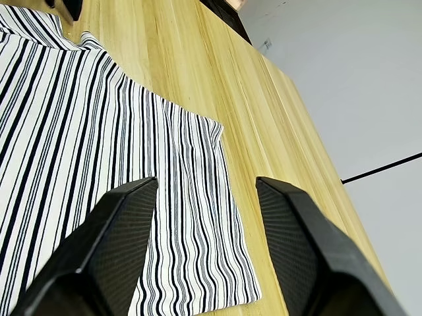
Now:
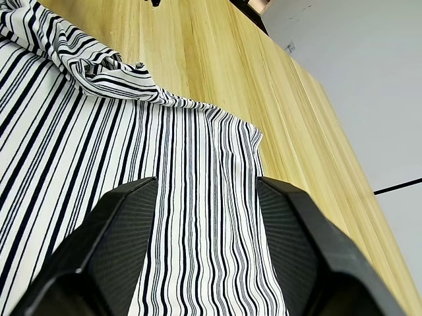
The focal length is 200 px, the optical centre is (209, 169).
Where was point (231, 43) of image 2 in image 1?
[198, 42]
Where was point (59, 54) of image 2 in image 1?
moved
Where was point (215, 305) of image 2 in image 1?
[173, 286]
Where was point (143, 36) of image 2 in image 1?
[103, 36]
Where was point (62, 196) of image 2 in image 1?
[17, 193]
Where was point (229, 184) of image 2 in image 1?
[190, 176]
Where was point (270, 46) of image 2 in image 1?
[240, 44]
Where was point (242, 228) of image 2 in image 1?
[204, 217]
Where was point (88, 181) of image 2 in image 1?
[43, 178]
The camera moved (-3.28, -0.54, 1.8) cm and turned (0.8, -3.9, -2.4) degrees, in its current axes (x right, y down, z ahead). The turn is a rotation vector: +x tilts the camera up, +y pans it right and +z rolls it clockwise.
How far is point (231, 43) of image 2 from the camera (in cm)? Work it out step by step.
In image 1: (198, 42)
Lens distortion: small
With the camera's turn undone = (198, 42) rotated by (-0.8, 3.9, 2.4) degrees = (217, 46)
Disparity in x = 217 - 231 = -14 px
Pixels from centre = 217 - 209 = 8 px
Depth = (focal length * move right - pixels from centre * move ahead) / disparity = (200 * (-3.28) - 8 * 1.8) / (-14) = (-656 - 14.4) / (-14) = -670.4 / (-14) = 47.9 cm
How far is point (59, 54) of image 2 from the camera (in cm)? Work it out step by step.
In image 1: it moved, so can't triangulate
Estimated depth: about 18.1 cm
